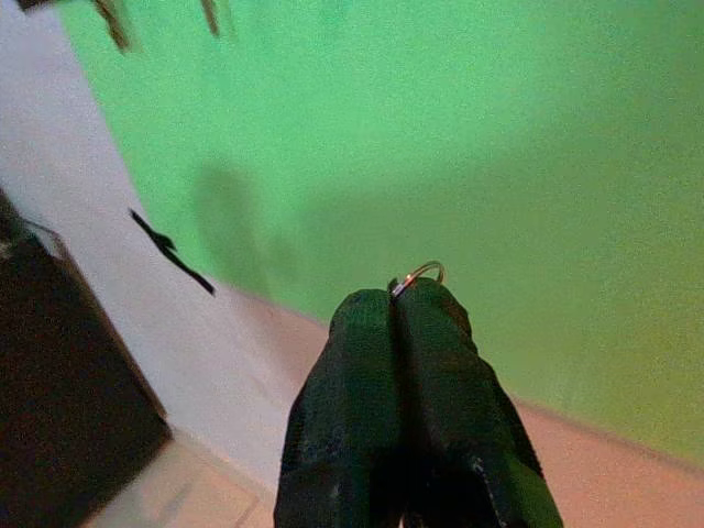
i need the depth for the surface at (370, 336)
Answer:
72 millimetres
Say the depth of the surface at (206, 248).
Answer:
413 millimetres
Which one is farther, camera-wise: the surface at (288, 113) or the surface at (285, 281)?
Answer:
the surface at (285, 281)
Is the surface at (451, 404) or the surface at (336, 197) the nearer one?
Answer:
the surface at (451, 404)
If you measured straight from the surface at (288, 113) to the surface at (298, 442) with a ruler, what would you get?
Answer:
233 millimetres
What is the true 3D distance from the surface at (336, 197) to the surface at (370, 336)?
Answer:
212 millimetres
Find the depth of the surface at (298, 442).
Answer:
62 millimetres
